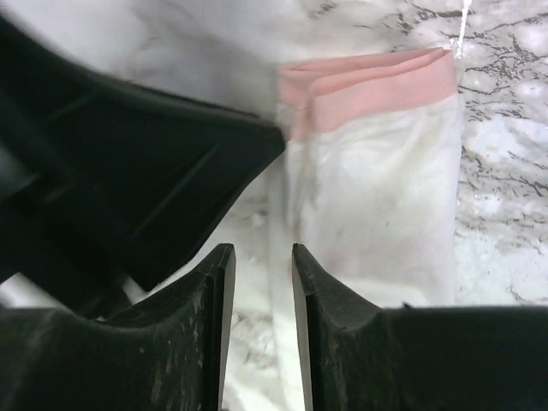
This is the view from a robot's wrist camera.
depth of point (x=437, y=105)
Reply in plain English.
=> Estimated at 0.140m.
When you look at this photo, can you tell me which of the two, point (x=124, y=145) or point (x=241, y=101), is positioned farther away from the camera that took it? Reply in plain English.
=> It's point (x=241, y=101).
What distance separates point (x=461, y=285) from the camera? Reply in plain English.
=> Estimated at 0.183m.
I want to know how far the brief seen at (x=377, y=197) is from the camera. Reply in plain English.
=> I'd estimate 0.158m.
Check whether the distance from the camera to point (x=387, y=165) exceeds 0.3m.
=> no
